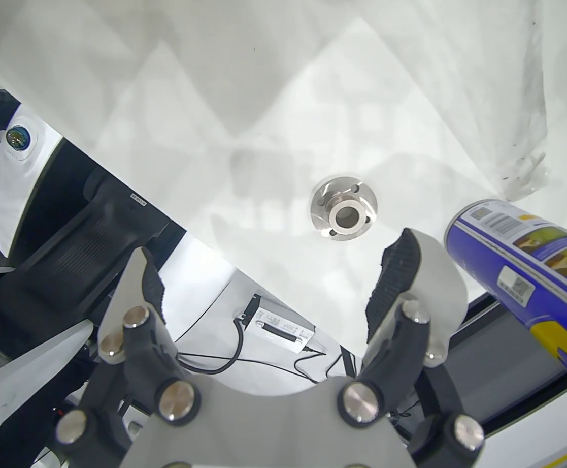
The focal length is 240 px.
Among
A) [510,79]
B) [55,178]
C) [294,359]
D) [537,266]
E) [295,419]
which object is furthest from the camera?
[294,359]

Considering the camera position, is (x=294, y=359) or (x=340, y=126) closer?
(x=340, y=126)

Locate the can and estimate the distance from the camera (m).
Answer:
(526, 276), 0.135 m

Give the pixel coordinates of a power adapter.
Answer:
(284, 330)

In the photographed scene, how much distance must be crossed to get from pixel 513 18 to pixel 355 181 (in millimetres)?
160

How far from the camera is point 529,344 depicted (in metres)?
0.509

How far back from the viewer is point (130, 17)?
16.5 centimetres

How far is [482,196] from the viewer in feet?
0.654

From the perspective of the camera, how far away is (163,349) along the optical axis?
77 millimetres

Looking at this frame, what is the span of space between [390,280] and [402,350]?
1.18 inches

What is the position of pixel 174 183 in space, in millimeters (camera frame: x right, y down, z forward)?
(-99, -45, 216)

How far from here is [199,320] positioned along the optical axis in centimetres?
99.5

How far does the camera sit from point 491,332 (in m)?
0.496

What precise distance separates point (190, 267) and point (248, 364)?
0.765m

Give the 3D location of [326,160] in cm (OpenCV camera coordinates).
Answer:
(3.5, -6.0, 19.9)

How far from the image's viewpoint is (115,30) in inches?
6.64

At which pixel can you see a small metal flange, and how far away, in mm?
(343,216), 199 mm

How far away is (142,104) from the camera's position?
0.190 meters

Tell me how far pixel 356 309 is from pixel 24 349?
1.961ft
